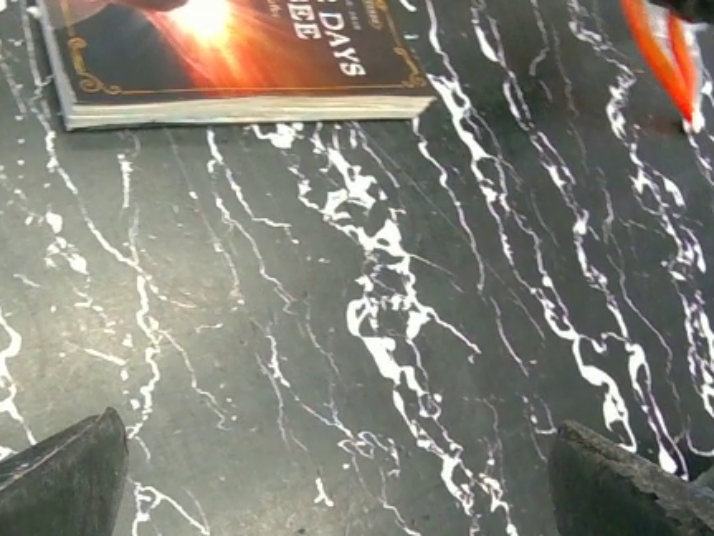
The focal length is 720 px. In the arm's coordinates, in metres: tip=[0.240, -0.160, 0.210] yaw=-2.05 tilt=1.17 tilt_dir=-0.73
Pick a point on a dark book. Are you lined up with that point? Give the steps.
Dark book: at (202, 30)
Spot straight below the gripper: (114, 472)
Offset right in the image ~ 0.024 m
Offset up in the image ~ 0.223 m
Image right, in the arm's axes = (cos(yaw), sin(yaw)) = (cos(-2.05), sin(-2.05)) = (-0.461, -0.887)
Image up, in the arm's axes = (-sin(yaw), cos(yaw)) = (0.887, -0.461)
Move = offset right * image right + offset up * image up = 0.024 * (-0.461, -0.887) + 0.223 * (0.887, -0.461) = (0.187, -0.124) m
Target = tip + move = (0.240, -0.160) + (0.187, -0.124) = (0.427, -0.284) m
Distance to move = sqrt(0.187**2 + (-0.124)**2) = 0.224 m
Lined up (within 0.02 m)? 0.224 >= 0.02, so no
